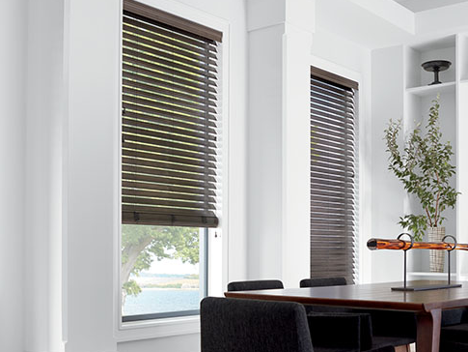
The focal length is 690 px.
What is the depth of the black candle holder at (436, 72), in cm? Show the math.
Edges: (420, 66), (450, 66)
Real size ≈ 27.8 cm
Apparent size = 450 - 420 = 30 px
Distance = focal length · real size / apparent size = 690 · 27.8 / 30 = 639.4 cm
